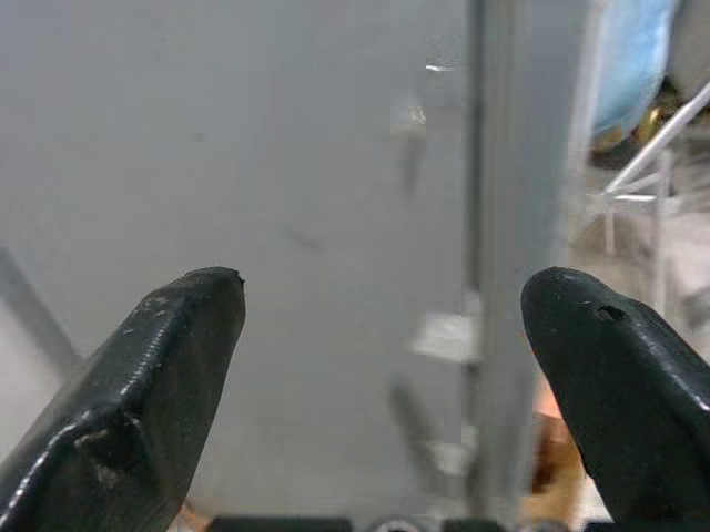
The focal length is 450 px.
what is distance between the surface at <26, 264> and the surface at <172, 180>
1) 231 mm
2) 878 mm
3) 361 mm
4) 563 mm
1)
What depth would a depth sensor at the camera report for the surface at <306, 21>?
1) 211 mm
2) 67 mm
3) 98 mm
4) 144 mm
1)
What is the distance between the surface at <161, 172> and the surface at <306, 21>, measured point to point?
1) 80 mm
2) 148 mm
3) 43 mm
2)
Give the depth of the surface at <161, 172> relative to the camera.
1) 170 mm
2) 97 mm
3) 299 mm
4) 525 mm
3)
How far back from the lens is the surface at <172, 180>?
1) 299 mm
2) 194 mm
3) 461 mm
1)
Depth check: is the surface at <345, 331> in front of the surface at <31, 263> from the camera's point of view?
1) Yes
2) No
1)
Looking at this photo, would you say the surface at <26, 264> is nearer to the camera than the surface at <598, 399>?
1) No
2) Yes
1)
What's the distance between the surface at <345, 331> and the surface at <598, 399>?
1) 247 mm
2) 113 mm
1)
